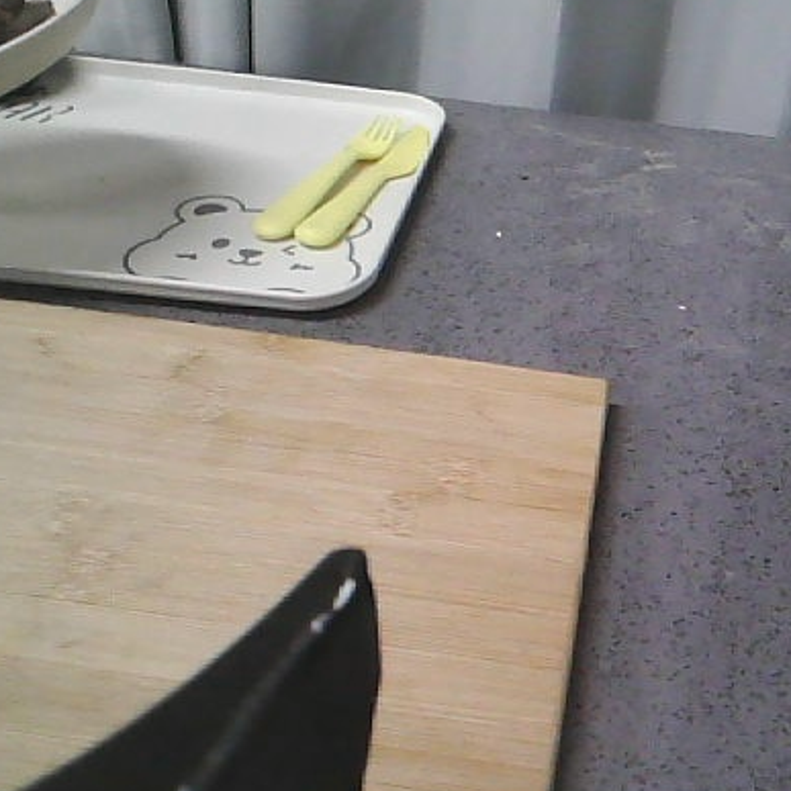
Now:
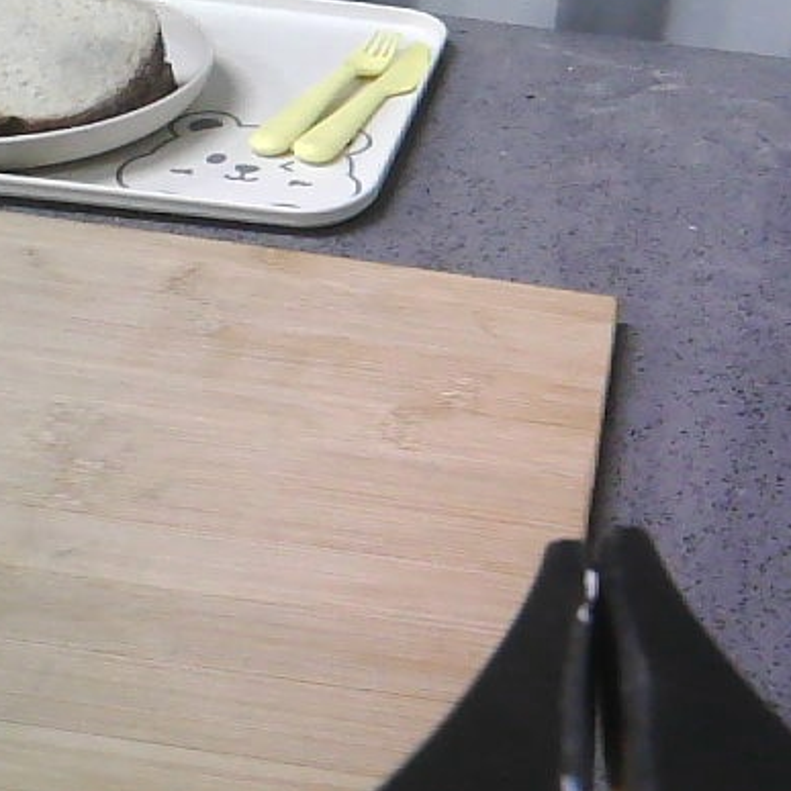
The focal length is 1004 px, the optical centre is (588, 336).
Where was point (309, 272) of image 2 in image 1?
[309, 358]
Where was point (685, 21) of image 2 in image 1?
[676, 101]
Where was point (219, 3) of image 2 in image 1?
[225, 89]
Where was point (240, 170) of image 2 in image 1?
[243, 255]
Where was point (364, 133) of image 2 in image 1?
[365, 216]
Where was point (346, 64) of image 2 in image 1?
[347, 148]
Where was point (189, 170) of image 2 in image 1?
[193, 255]
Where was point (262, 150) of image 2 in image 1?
[265, 234]
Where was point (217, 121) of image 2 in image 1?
[221, 206]
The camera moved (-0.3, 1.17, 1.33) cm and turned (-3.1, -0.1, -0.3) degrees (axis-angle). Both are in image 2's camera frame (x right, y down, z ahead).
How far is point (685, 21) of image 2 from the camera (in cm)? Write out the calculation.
In image 1: (676, 101)
Lens distortion: small
With the camera's turn undone = (676, 101) rotated by (3.1, 0.1, 0.3) degrees = (680, 43)
Shift in y = 43 - 21 = 22 px
Pixels from centre = 43 - 336 = -293 px
Depth = (focal length · move down - pixels from centre · move ahead) / shift = (1004 · 1.17 - (-293) · 1.33) / 22 = (1174.68 - (-389.69)) / 22 = 1564.37 / 22 = 71.1 cm
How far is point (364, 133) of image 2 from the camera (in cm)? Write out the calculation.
In image 1: (365, 216)
Lens distortion: small
With the camera's turn undone = (365, 216) rotated by (3.1, 0.1, 0.3) degrees = (366, 159)
Shift in y = 159 - 133 = 26 px
Pixels from centre = 159 - 336 = -177 px
Depth = (focal length · move down - pixels from centre · move ahead) / shift = (1004 · 1.17 - (-177) · 1.33) / 26 = (1174.68 - (-235.41)) / 26 = 1410.09 / 26 = 54.2 cm
